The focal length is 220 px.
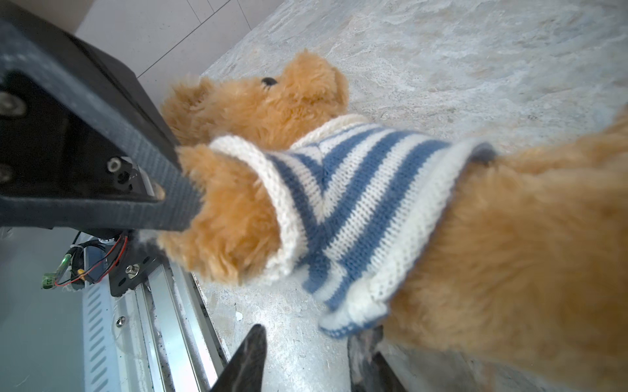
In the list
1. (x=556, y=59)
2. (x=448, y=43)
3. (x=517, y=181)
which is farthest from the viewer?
(x=448, y=43)

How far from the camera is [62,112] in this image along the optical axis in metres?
0.080

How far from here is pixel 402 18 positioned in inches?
12.41

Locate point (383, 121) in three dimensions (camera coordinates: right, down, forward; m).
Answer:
(0.089, -0.093, 0.243)

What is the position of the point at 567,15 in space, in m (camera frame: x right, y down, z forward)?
(0.263, -0.183, 0.223)

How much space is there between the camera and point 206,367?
190 mm

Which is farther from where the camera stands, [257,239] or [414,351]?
[414,351]

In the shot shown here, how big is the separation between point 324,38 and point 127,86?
0.365 metres

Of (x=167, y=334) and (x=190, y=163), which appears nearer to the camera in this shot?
(x=190, y=163)

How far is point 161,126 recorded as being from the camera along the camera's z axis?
0.087 meters

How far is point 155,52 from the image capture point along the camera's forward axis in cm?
46.7

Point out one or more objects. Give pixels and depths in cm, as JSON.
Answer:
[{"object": "fluffy golden-brown teddy bear", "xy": [288, 101], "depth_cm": 12.9}]

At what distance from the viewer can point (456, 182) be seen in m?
0.068

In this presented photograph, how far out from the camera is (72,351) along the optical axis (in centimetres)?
24.5

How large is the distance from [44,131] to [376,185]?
11.5 centimetres

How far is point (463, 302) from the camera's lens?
64 mm

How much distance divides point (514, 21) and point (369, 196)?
327 millimetres

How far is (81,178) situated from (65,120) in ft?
0.077
